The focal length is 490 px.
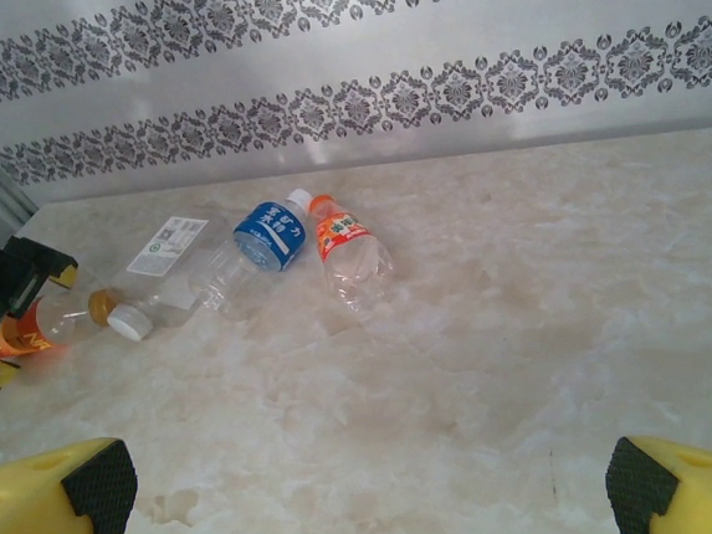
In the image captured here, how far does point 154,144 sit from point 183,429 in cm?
43.8

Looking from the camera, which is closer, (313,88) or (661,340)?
(661,340)

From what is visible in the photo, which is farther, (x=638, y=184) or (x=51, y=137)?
(x=51, y=137)

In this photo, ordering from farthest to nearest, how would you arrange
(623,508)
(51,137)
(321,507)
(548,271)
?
(51,137) > (548,271) > (321,507) > (623,508)

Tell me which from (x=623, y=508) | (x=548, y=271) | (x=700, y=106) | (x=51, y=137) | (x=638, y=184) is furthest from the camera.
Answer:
(x=51, y=137)

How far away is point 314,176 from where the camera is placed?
639 millimetres

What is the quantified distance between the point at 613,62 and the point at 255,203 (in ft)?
1.431

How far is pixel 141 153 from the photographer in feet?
2.348

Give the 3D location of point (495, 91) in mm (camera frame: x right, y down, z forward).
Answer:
(153, -193, 535)

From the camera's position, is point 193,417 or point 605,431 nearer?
point 605,431

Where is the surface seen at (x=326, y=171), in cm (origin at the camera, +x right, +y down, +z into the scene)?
(-3.8, -12.3, 63.7)

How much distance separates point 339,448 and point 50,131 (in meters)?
0.651

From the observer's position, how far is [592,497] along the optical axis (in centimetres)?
29.4

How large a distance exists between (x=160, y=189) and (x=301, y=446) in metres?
0.522

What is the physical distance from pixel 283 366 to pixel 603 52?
1.435 ft

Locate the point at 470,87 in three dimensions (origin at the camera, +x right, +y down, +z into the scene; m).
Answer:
(0.126, -0.198, 0.539)

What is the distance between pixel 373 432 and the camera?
36.9 cm

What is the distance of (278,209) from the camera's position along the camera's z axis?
1.660 feet

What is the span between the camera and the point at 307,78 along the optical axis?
1.886ft

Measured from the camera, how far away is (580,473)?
12.01 inches

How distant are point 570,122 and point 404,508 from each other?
442 millimetres

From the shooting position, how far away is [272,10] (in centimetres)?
52.5

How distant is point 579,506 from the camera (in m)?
0.293
